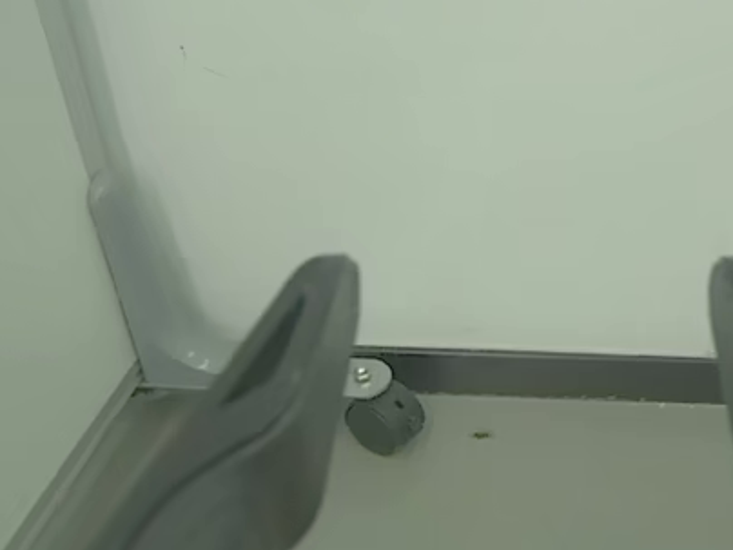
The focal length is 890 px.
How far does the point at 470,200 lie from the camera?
669 millimetres

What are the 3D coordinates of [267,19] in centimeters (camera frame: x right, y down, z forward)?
(-6.5, -17.6, 62.1)

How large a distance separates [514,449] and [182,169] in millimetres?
344

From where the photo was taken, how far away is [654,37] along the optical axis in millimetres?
568

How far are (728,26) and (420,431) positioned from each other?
398 millimetres

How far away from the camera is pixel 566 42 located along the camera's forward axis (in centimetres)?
58.3

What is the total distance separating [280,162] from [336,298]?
587mm

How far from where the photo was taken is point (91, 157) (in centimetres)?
67.3

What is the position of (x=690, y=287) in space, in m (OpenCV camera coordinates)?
(0.259, 0.010, 0.673)

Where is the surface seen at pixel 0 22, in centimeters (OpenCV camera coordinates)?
(-21.7, -15.3, 57.0)

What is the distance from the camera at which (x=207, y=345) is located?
0.755m

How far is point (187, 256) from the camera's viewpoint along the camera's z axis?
75.2 centimetres

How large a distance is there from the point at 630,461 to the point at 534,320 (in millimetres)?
140

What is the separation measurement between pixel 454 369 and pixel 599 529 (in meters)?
0.187

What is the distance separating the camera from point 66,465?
665mm

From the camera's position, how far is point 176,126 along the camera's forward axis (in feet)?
2.245

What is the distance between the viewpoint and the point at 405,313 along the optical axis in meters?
0.742
